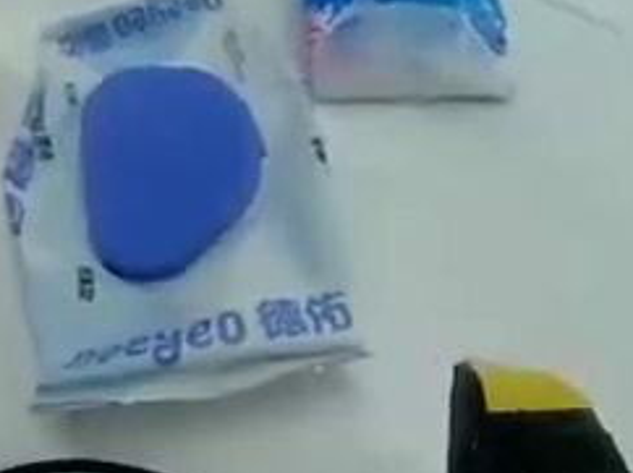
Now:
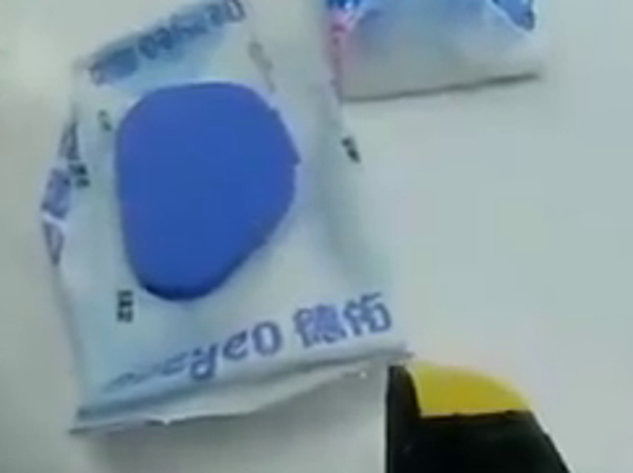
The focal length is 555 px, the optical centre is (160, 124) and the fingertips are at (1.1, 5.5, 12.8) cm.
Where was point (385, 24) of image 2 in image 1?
[364, 32]
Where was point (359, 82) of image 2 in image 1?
[332, 84]
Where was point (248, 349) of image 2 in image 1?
[211, 337]
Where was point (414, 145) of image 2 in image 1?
[381, 151]
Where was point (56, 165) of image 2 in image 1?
[19, 135]
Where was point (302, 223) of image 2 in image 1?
[266, 217]
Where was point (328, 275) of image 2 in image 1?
[291, 270]
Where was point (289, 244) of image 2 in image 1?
[252, 236]
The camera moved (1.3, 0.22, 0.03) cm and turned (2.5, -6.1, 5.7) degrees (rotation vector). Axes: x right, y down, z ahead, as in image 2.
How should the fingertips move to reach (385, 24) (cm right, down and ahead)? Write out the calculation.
Same point in image 1: (364, 32)
Lens distortion: too large to triangulate
Depth: about 21.6 cm
Right of the camera: about 9.4 cm
Down from the camera: about -4.2 cm
From the fingertips = (right, down, depth) - fingertips = (9.4, -4.2, 21.6) - (1.1, 5.5, 12.8) = (8.3, -9.7, 8.8) cm
Between the fingers? no
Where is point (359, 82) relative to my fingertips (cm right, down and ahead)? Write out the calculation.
Same point in image 1: (332, 84)
Lens distortion: too large to triangulate
Depth: about 23.4 cm
Right of the camera: about 8.8 cm
Down from the camera: about -1.9 cm
From the fingertips = (right, down, depth) - fingertips = (8.8, -1.9, 23.4) - (1.1, 5.5, 12.8) = (7.7, -7.4, 10.6) cm
Between the fingers? no
